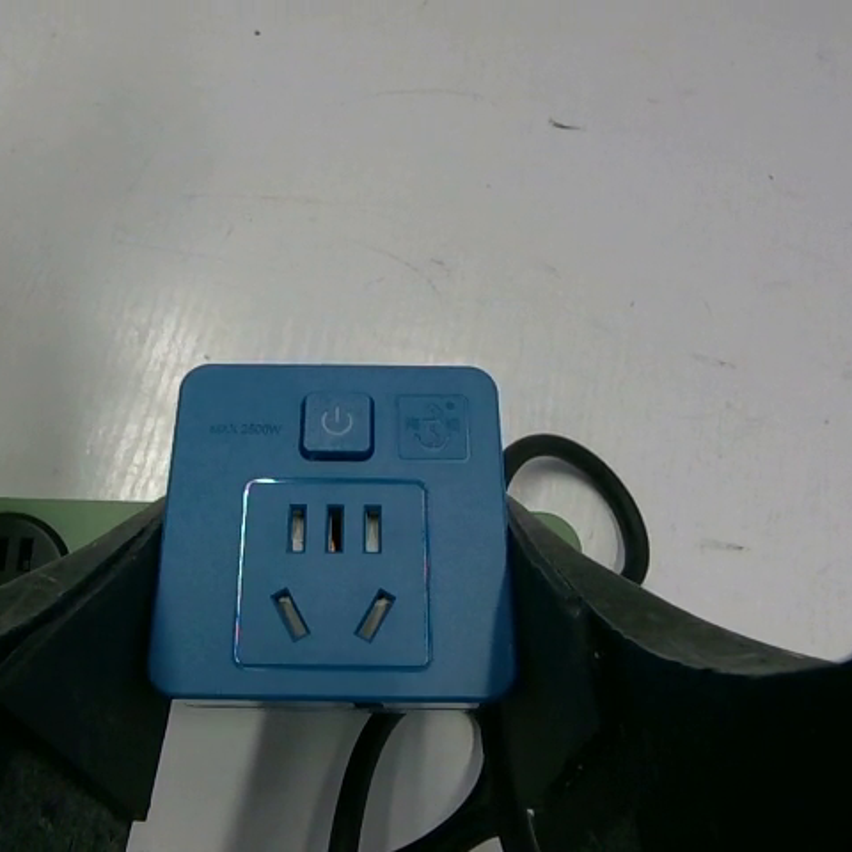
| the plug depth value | 116 mm |
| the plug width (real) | 56 mm |
